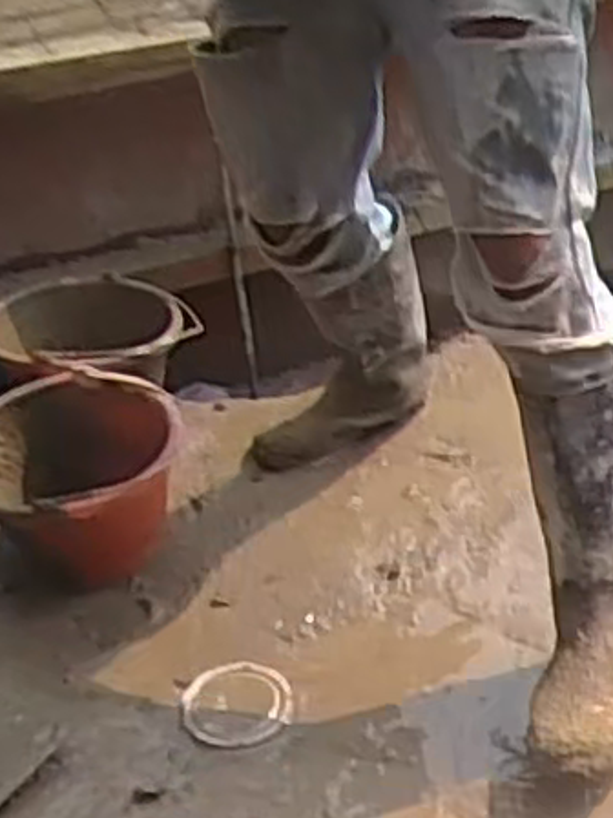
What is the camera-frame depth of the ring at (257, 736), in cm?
127.0
